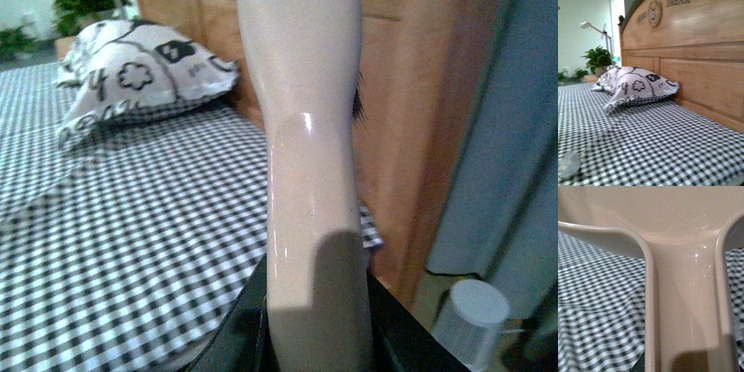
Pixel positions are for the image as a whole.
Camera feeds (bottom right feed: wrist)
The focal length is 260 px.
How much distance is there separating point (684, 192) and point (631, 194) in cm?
3.7

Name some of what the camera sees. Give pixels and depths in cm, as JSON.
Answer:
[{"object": "dustpan", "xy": [682, 192], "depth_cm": 17.6}]

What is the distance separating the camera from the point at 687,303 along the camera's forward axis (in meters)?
0.09

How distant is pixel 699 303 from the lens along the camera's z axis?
9.1 cm

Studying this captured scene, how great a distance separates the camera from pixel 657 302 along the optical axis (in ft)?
0.29

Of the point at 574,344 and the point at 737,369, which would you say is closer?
the point at 737,369

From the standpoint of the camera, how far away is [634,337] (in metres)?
0.46

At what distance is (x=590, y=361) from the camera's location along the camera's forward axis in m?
0.42

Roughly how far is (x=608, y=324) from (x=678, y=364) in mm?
446

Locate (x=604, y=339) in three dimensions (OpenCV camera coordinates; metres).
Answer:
(-0.086, 0.113, 0.472)

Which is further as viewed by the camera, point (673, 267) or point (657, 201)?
point (657, 201)

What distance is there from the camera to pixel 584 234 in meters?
0.11

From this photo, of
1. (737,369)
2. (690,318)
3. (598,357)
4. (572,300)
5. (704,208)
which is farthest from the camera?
(572,300)

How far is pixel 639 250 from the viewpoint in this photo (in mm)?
107

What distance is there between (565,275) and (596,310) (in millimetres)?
232

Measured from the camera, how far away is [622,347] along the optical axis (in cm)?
44.5

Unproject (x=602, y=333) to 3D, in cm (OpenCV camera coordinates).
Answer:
(-9.3, 10.4, 48.8)
